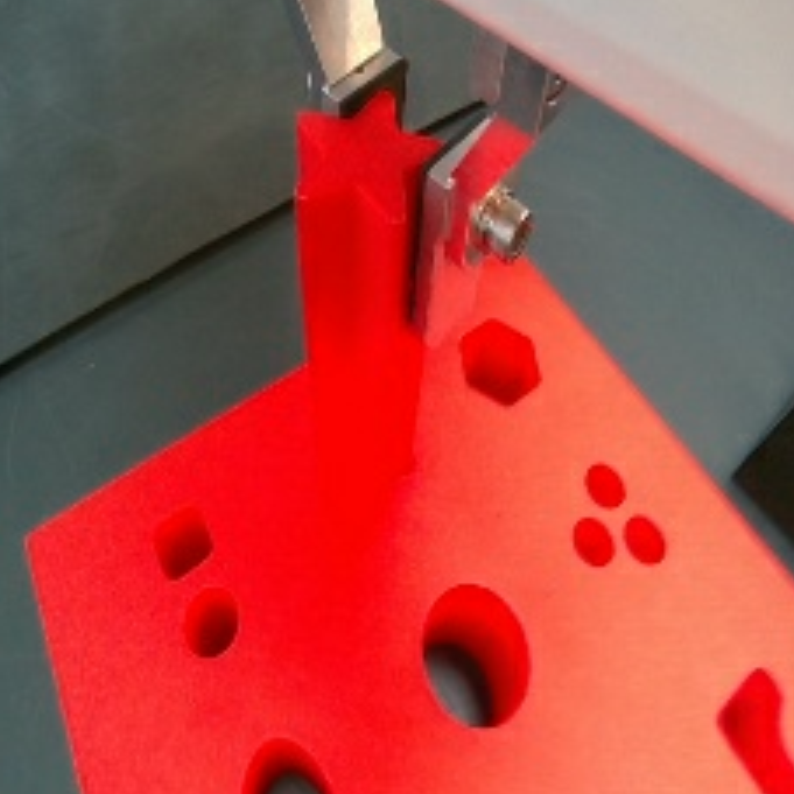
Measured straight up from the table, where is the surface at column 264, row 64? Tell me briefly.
The surface at column 264, row 64 is 5.3 centimetres above the table.
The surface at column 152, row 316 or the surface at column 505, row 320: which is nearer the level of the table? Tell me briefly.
The one that's lower is the surface at column 152, row 316.
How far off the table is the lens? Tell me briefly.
The lens's height over the table is 23.1 centimetres.
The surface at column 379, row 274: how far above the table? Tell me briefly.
Relative to the table, the height of the surface at column 379, row 274 is 14.6 centimetres.
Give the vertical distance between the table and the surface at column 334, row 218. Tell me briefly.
The surface at column 334, row 218 is 15.2 centimetres above the table.
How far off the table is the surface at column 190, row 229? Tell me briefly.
The surface at column 190, row 229 is 1.5 centimetres above the table.
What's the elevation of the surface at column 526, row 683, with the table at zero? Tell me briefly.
Measured up from the table, the surface at column 526, row 683 is at 4.8 centimetres.
